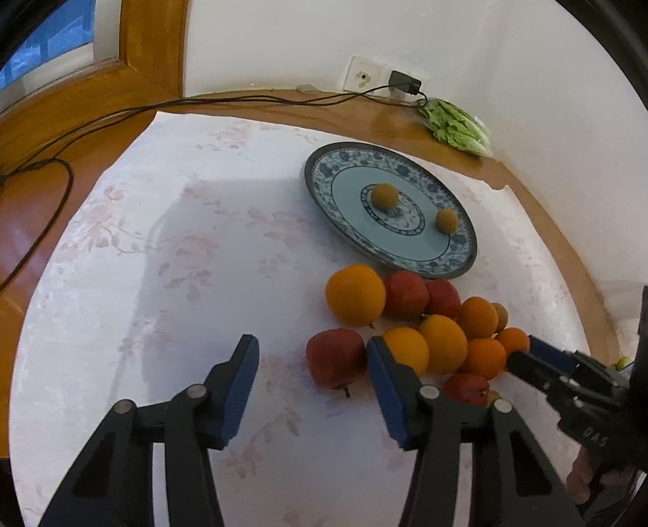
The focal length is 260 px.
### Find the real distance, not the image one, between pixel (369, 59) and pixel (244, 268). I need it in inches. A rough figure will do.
around 22in

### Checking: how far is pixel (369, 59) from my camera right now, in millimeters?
around 432mm

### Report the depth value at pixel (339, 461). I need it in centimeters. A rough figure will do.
around 11cm

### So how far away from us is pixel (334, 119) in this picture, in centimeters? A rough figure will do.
around 37cm

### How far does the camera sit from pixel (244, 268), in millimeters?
around 157mm

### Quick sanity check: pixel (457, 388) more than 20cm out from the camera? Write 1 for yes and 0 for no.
0

